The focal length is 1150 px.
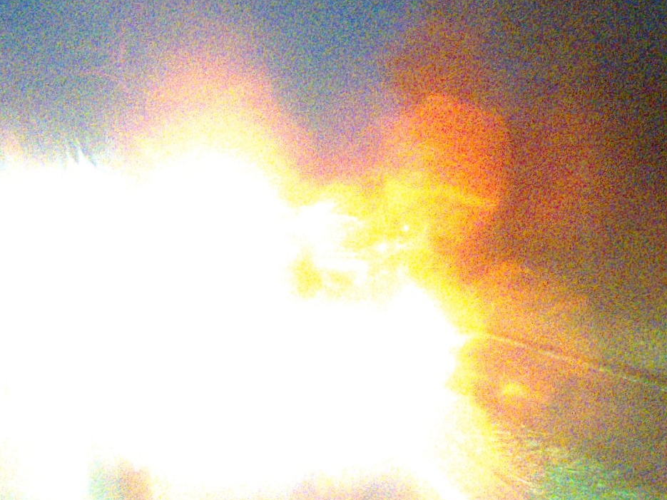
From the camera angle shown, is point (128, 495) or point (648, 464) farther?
point (648, 464)

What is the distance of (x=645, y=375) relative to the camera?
1492 centimetres

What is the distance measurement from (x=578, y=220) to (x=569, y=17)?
4.51 metres

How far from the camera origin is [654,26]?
2199 centimetres

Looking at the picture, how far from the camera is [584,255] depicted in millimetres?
26999

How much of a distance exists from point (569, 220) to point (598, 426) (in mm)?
19197

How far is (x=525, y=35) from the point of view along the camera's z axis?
27.2 m

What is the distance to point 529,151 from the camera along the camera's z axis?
3345 centimetres

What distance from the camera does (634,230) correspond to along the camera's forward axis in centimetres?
2300

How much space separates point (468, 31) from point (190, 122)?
3435 cm

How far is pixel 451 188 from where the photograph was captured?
4024cm

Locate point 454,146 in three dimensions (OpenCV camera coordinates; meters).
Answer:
(4.02, -3.31, 39.05)

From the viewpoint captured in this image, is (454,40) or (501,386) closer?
(501,386)

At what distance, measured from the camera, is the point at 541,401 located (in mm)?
11814

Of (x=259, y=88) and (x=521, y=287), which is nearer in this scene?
(x=259, y=88)

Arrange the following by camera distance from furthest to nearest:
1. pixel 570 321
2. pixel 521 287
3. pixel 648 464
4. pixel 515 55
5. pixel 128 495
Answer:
pixel 521 287 > pixel 515 55 > pixel 570 321 > pixel 648 464 > pixel 128 495

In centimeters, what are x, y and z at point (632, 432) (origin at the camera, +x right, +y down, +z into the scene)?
(248, 145, 984)

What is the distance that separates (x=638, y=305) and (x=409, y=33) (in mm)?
20187

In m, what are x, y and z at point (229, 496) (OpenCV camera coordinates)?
(-0.58, 1.30, 6.35)

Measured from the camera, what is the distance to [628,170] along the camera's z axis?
26.5 m

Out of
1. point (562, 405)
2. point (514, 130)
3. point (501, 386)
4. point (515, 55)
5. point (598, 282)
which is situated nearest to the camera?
point (562, 405)

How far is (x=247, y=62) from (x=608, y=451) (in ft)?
13.3

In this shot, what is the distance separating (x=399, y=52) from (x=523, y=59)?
1318 cm
